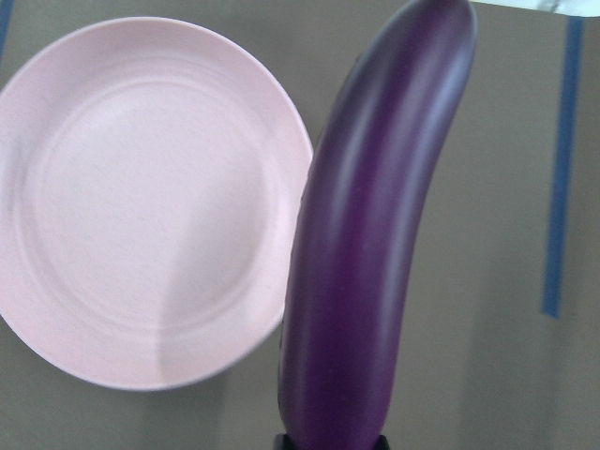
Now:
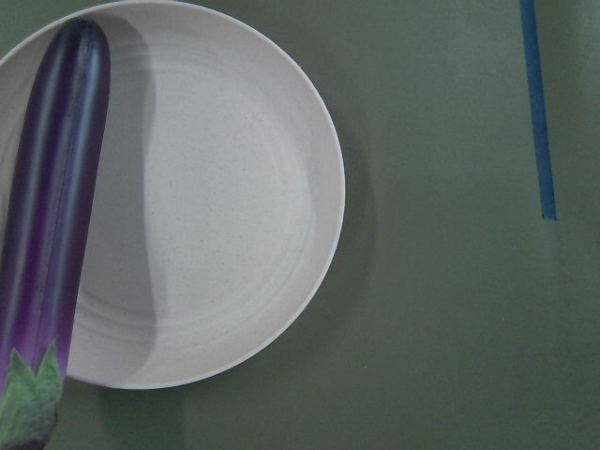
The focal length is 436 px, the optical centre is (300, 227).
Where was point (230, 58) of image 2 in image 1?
[186, 48]
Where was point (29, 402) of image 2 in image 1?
out of view
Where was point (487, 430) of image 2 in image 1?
out of view
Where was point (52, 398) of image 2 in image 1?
out of view
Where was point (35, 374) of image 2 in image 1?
out of view
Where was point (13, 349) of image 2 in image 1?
out of view
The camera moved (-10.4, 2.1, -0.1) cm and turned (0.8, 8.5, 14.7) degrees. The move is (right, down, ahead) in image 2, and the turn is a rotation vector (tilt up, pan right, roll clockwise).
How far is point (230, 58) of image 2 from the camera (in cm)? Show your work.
In image 1: (186, 48)
Lens distortion: small
Corrected for the turn = (186, 48) rotated by (-0.8, -8.5, -14.7) degrees = (71, 90)
Disparity in x = 71 - 230 = -159 px
Pixels from centre = 71 - 300 = -229 px
Depth = (focal length × move right - pixels from centre × move ahead) / disparity = (436 × (-10.4) - (-229) × (-0.1)) / (-159) = (-4534.4 - 22.9) / (-159) = -4557.3 / (-159) = 28.7 cm
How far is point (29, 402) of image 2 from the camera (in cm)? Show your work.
In image 1: out of view, so can't triangulate
Estimated depth ≈ 20.6 cm
